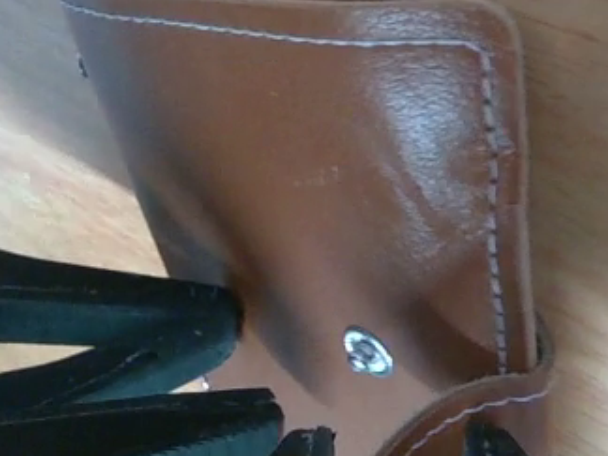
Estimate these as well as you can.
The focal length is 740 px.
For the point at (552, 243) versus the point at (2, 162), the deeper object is the point at (2, 162).
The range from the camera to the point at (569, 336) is 0.10 m.
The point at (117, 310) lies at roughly 0.12 m from the camera.
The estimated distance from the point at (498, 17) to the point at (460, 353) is 0.05 m.
